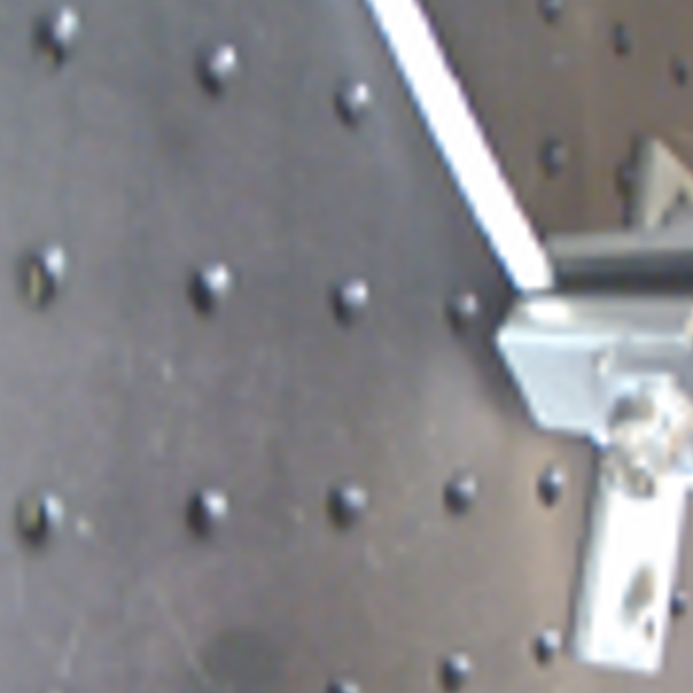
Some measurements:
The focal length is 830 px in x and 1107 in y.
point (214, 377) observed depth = 4.7 inches
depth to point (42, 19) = 4.1 inches
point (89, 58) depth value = 4.3 inches
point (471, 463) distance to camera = 5.8 inches
